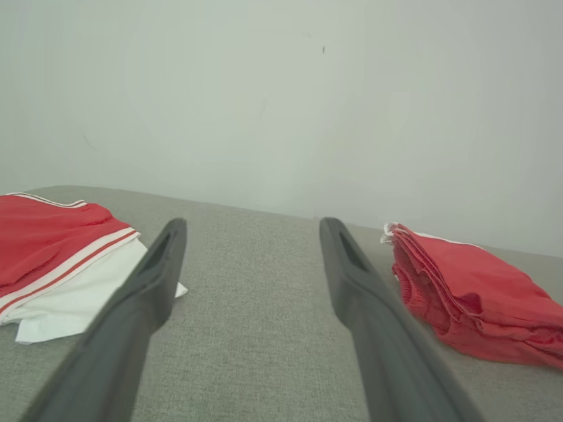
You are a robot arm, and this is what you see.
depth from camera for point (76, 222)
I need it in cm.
32 centimeters.

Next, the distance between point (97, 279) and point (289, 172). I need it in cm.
44 centimeters.

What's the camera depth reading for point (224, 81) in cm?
59 centimeters.

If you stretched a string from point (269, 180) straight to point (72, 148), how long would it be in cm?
40 centimeters.

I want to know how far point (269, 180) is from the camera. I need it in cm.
66 centimeters.

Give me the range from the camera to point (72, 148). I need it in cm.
61 centimeters.

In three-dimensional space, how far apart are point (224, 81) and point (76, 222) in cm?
38 centimeters.

